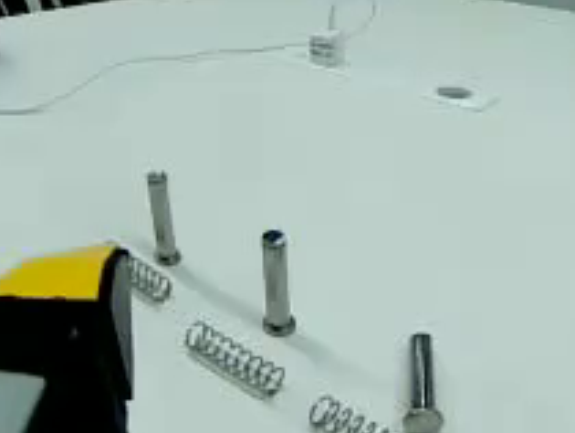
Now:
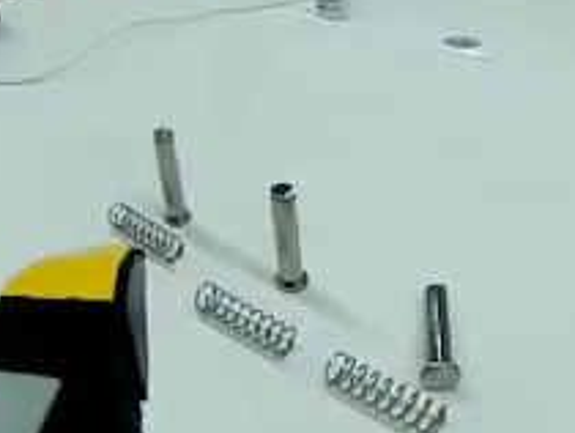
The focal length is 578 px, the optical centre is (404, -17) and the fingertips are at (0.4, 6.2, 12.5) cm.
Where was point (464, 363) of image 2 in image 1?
[446, 409]
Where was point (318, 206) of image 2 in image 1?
[308, 252]
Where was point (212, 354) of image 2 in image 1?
[201, 391]
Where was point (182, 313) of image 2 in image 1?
[171, 350]
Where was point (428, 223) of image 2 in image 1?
[414, 269]
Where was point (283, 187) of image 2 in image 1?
[274, 235]
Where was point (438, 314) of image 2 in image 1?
[422, 362]
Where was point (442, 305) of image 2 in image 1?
[426, 353]
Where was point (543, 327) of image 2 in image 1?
[526, 375]
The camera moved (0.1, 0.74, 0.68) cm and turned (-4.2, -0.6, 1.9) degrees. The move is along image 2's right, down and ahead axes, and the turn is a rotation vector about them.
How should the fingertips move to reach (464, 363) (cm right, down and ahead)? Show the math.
Same point in image 1: (446, 409)
Lens distortion: too large to triangulate
Estimated depth ≈ 20.8 cm
Right of the camera ≈ 2.5 cm
Down from the camera ≈ 16.3 cm
Offset = (right, down, depth) - fingertips = (2.5, 16.3, 20.8) - (0.4, 6.2, 12.5) = (2.1, 10.1, 8.3) cm
Between the fingers? no
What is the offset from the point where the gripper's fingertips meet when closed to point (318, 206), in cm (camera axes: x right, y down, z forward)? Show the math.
Same point in image 1: (308, 252)
Lens distortion: too large to triangulate
Estimated depth ≈ 32.5 cm
Right of the camera ≈ -5.1 cm
Down from the camera ≈ 13.4 cm
Offset = (right, down, depth) - fingertips = (-5.1, 13.4, 32.5) - (0.4, 6.2, 12.5) = (-5.5, 7.2, 20.0) cm
Between the fingers? no
